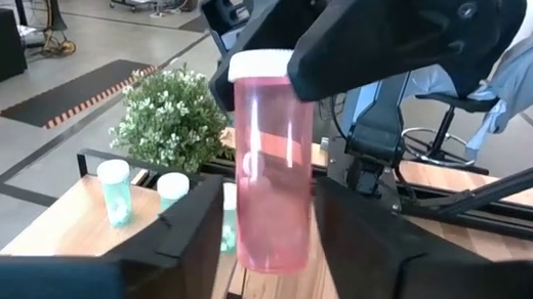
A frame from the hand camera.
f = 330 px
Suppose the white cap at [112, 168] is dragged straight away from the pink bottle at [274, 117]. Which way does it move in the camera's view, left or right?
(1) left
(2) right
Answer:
1
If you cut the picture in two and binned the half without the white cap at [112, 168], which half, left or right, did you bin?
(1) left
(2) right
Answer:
2
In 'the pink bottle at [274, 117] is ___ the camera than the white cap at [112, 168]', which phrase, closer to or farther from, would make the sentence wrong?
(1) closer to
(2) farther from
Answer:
2
